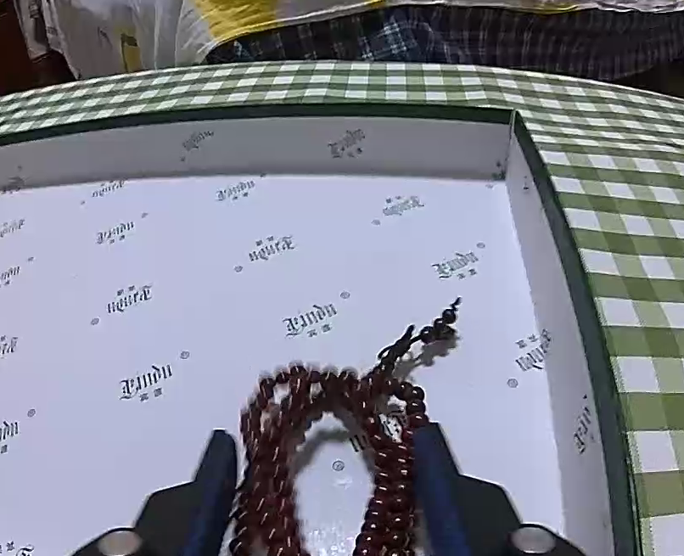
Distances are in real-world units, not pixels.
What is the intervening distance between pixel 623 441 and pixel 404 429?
59 mm

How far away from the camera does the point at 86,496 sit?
0.130 meters

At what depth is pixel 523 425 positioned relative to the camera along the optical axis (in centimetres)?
14.2

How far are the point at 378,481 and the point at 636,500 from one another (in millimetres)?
62

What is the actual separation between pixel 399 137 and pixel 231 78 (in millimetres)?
227

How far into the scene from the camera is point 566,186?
0.773 ft

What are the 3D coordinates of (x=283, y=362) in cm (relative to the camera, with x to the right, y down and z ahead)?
(-1.9, 2.7, 16.3)

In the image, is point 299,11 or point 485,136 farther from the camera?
point 299,11

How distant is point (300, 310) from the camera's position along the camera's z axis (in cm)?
18.0

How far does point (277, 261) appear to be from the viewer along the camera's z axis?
199 mm

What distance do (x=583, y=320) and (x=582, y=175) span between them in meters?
0.139

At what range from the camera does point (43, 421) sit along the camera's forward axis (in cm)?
14.8

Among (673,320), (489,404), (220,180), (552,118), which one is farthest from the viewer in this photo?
(552,118)

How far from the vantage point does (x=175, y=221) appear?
222mm

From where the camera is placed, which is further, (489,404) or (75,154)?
(75,154)

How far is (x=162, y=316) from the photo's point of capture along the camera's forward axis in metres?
0.181

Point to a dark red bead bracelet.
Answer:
(329, 493)

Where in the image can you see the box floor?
[207, 233]

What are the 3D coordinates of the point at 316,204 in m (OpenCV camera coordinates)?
(-0.011, -0.032, 0.225)
